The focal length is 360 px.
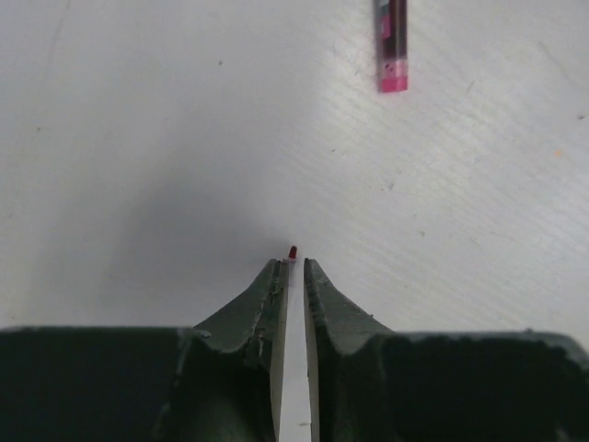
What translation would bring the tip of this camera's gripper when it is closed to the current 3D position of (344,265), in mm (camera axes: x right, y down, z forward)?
(22, 0, 14)

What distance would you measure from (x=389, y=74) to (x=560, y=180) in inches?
3.52

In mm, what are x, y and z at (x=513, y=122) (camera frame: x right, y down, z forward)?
(88, -41, 144)

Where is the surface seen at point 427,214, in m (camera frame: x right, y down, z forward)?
(0.057, -0.005, 0.156)

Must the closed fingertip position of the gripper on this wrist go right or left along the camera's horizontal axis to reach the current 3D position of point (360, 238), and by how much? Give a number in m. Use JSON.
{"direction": "right", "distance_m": 0.029}

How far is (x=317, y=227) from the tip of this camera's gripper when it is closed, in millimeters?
21

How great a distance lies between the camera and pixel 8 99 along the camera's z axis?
138 millimetres

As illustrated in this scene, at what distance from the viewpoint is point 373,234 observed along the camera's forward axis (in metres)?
0.158

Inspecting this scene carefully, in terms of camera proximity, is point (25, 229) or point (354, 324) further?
point (25, 229)

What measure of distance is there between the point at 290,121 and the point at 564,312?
160 millimetres

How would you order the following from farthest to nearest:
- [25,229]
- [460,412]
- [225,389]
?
1. [25,229]
2. [225,389]
3. [460,412]

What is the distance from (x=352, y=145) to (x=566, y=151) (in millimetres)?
90

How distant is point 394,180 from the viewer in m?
0.151

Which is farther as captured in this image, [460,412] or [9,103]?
[9,103]

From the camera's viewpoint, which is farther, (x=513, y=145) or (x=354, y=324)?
(x=513, y=145)

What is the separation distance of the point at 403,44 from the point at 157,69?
91 mm

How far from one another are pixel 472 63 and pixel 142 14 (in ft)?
0.408

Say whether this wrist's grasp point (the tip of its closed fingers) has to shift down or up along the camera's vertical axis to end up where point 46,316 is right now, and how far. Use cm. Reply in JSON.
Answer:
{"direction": "down", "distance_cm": 2.5}

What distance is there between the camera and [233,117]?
0.142 meters

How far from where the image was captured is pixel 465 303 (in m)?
0.170

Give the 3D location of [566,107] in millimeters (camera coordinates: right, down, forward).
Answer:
(109, -47, 143)

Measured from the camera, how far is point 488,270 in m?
0.165

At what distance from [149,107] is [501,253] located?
0.535ft

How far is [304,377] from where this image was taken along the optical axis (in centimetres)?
18.2

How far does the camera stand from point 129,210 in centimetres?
15.3

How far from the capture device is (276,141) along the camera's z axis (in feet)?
0.475

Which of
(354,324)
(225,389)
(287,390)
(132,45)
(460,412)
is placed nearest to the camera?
(460,412)
